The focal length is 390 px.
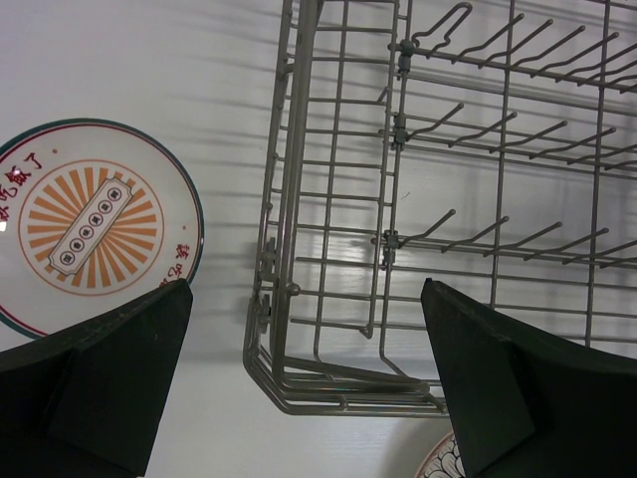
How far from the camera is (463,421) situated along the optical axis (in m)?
0.108

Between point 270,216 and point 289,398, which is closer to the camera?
point 289,398

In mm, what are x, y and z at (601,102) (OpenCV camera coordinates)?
(304, -149, 421)

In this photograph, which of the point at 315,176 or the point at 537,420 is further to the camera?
the point at 315,176

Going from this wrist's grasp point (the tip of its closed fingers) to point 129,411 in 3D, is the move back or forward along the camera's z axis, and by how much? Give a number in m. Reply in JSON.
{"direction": "back", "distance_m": 0.048}

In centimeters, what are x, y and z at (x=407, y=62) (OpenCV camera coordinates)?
(8.4, -17.5, 38.4)

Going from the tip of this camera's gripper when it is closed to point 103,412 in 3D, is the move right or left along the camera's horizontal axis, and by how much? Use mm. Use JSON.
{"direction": "left", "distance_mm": 44}

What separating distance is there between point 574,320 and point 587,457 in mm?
429

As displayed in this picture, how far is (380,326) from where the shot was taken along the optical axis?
38.4 cm

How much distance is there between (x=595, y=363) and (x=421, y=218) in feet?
1.101

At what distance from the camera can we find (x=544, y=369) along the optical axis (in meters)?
0.069

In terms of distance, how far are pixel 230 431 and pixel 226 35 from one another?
381mm

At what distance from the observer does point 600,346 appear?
0.425 meters

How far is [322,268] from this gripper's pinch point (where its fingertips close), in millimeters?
224

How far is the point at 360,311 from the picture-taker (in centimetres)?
38.2

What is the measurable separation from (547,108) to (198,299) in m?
0.417

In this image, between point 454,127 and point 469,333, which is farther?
point 454,127

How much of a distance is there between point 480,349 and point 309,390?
0.174 metres

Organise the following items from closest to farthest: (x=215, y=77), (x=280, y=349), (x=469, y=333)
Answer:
(x=469, y=333) < (x=280, y=349) < (x=215, y=77)

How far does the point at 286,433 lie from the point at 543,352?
0.347m

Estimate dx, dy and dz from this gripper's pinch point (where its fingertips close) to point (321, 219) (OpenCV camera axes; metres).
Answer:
(0.006, -0.037, 0.229)

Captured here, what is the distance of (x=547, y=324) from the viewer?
1.361ft

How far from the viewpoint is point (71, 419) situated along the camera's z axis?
0.078 m

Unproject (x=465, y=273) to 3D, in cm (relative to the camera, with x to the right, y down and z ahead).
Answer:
(14.5, 3.5, 39.6)

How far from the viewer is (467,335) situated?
0.104 meters

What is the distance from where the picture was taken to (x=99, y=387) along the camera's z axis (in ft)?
0.287

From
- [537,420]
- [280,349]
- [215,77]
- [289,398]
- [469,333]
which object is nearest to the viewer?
[537,420]
